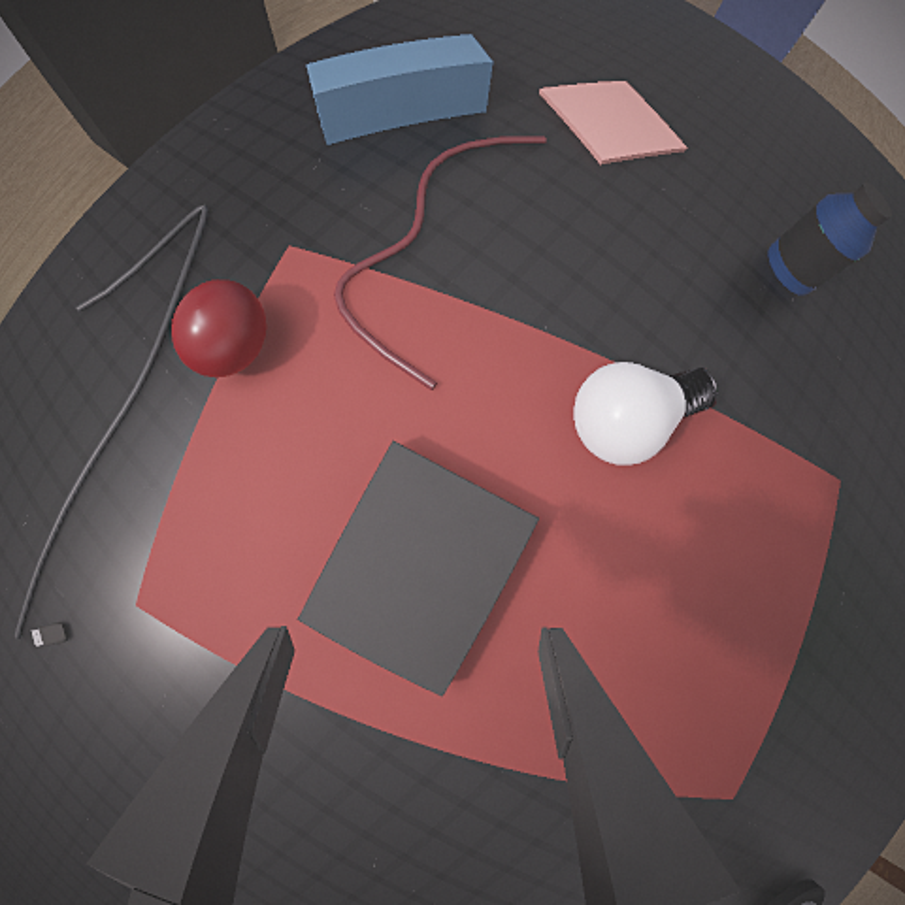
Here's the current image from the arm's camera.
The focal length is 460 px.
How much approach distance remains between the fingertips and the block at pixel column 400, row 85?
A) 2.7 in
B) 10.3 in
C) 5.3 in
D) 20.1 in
B) 10.3 in
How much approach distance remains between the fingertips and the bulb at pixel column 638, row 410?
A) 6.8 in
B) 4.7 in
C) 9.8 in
B) 4.7 in
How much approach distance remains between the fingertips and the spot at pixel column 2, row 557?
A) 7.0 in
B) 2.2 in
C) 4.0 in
C) 4.0 in
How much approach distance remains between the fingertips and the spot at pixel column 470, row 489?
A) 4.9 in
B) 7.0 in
A) 4.9 in
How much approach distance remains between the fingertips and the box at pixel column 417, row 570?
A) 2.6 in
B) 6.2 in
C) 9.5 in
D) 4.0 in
D) 4.0 in
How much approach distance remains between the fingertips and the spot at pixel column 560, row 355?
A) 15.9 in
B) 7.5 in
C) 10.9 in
B) 7.5 in
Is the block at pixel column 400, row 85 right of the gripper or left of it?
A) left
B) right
A) left
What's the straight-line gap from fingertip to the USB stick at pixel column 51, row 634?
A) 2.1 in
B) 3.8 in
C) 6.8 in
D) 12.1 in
D) 12.1 in
